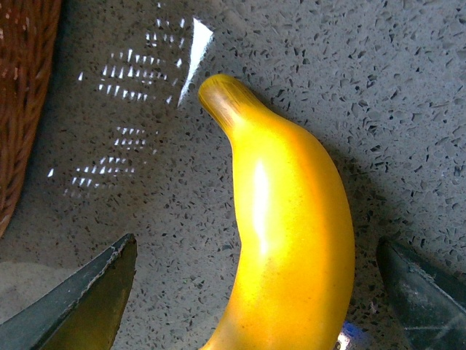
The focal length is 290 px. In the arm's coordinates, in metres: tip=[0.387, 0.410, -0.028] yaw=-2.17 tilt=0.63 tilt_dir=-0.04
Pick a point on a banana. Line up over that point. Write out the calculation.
Banana: at (288, 302)
Spot straight below the gripper: (256, 243)
Gap right in the picture ≈ 0.014 m
Gap up in the picture ≈ -0.012 m
Picture right, in the arm's axes = (cos(yaw), sin(yaw)) = (cos(-2.17), sin(-2.17)) = (-0.564, -0.826)
Picture up, in the arm's axes = (-sin(yaw), cos(yaw)) = (0.826, -0.564)
Move = gap right × picture right + gap up × picture up = 0.014 × (-0.564, -0.826) + (-0.012) × (0.826, -0.564) = (-0.018, -0.005) m
Target = tip + move = (0.387, 0.410) + (-0.018, -0.005) = (0.369, 0.405) m
Distance to move = √((-0.018)² + (-0.005)²) = 0.019 m
Lined up already (within 0.02 m)? 0.019 < 0.02, so yes
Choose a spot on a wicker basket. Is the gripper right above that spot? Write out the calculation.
Wicker basket: at (28, 21)
Spot straight below the gripper: (256, 243)
Gap right in the picture ≈ -0.105 m
Gap up in the picture ≈ 0.092 m
Picture right, in the arm's axes = (cos(yaw), sin(yaw)) = (cos(-2.17), sin(-2.17)) = (-0.564, -0.826)
Picture up, in the arm's axes = (-sin(yaw), cos(yaw)) = (0.826, -0.564)
Move = gap right × picture right + gap up × picture up = -0.105 × (-0.564, -0.826) + 0.092 × (0.826, -0.564) = (0.135, 0.035) m
Target = tip + move = (0.387, 0.410) + (0.135, 0.035) = (0.522, 0.445) m
Distance to move = √(0.135² + 0.035²) = 0.139 m
Lined up (within 0.02 m)? 0.139 ≥ 0.02, so no
